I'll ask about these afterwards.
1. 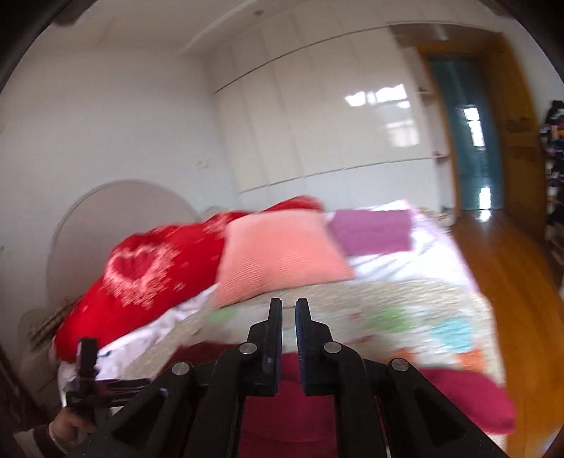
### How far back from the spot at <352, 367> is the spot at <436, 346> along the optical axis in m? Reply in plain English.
Depth difference is 0.21 m.

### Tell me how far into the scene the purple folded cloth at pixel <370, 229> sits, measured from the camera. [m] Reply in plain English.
Around 0.78 m.

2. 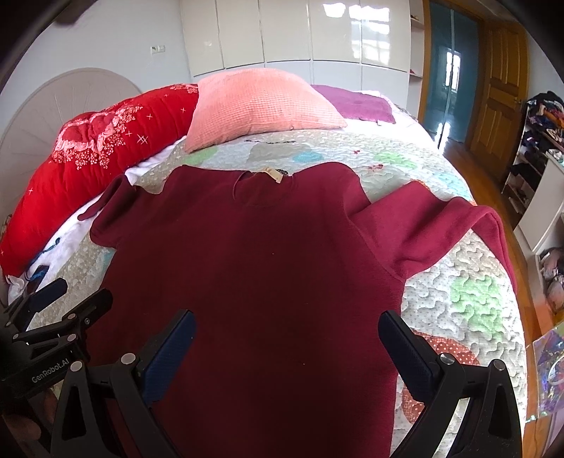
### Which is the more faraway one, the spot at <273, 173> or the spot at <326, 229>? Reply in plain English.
The spot at <273, 173>, by depth.

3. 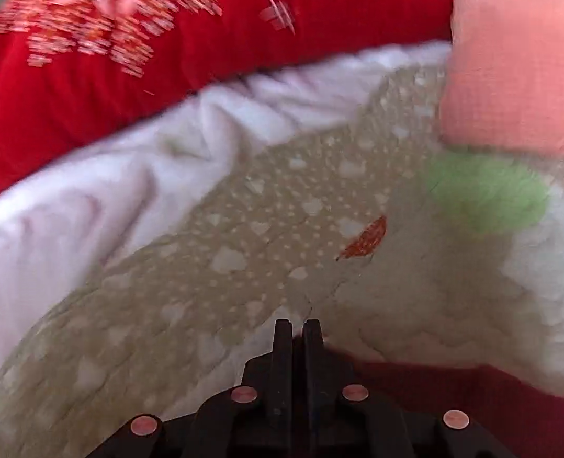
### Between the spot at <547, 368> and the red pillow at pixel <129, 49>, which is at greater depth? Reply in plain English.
That's the red pillow at pixel <129, 49>.

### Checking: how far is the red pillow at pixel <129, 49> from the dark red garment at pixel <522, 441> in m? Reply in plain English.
roughly 0.32 m

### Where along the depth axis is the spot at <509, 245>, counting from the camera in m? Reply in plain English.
Estimated at 0.15 m.

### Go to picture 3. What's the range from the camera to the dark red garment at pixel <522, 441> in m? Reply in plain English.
It's roughly 0.08 m from the lens.

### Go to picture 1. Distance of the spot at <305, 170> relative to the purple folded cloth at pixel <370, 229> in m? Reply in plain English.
I'd say 1.40 m.

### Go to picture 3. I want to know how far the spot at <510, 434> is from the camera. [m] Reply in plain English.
It's roughly 0.08 m from the lens.

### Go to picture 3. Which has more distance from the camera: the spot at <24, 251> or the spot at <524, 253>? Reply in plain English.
The spot at <24, 251> is more distant.

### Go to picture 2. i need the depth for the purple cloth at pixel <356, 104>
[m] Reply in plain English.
About 0.62 m.

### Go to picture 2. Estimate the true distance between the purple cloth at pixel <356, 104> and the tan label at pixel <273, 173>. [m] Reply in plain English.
About 0.56 m.

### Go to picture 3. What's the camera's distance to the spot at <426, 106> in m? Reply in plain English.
It's about 0.23 m away.

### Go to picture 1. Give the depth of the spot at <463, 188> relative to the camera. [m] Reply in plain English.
Looks like 1.97 m.

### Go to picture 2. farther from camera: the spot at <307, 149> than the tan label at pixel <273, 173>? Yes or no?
Yes

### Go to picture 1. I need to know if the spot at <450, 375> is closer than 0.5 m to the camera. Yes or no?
Yes

